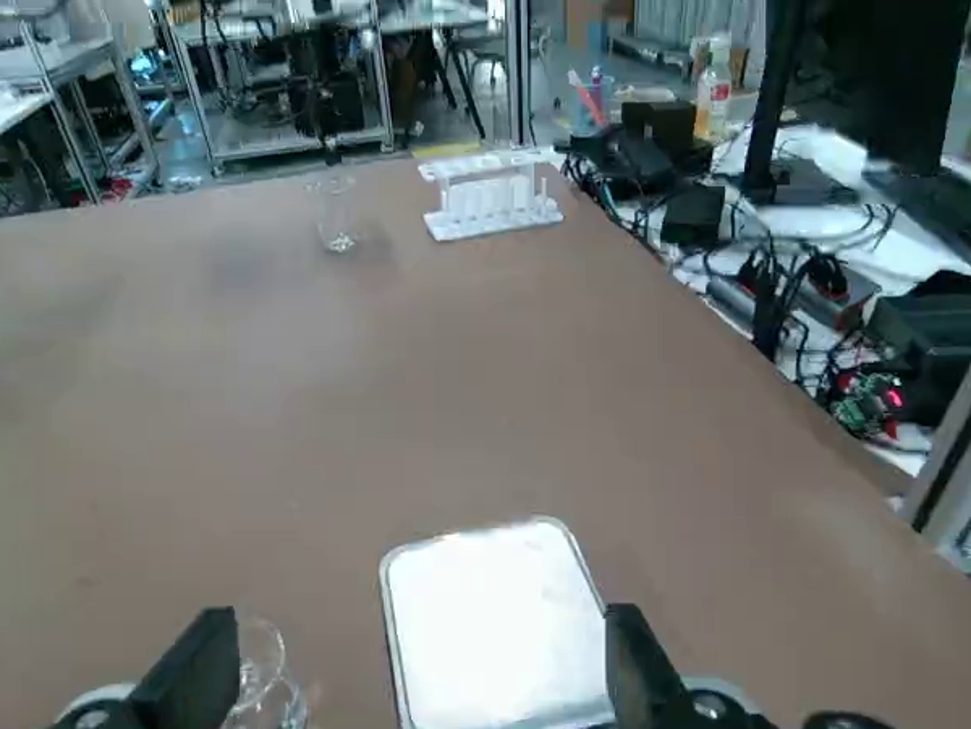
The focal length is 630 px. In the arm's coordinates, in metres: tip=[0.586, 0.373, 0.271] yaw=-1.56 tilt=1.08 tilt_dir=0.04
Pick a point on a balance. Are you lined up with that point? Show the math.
Balance: pixel (491, 647)
Where the gripper would land, going straight down: below the picture
Gap right in the picture ≈ 0.011 m
Gap up in the picture ≈ 0.133 m
Picture right, in the arm's axes = (cos(yaw), sin(yaw)) = (cos(-1.56), sin(-1.56)) = (0.011, -1.000)
Picture up, in the arm's axes = (-sin(yaw), cos(yaw)) = (1.000, 0.011)
Move = gap right × picture right + gap up × picture up = 0.011 × (0.011, -1.000) + 0.133 × (1.000, 0.011) = (0.133, -0.010) m
Target = tip + move = (0.586, 0.373) + (0.133, -0.010) = (0.719, 0.363) m
Distance to move = √(0.133² + (-0.010)²) = 0.133 m
Lined up (within 0.02 m)? 0.133 ≥ 0.02, so no
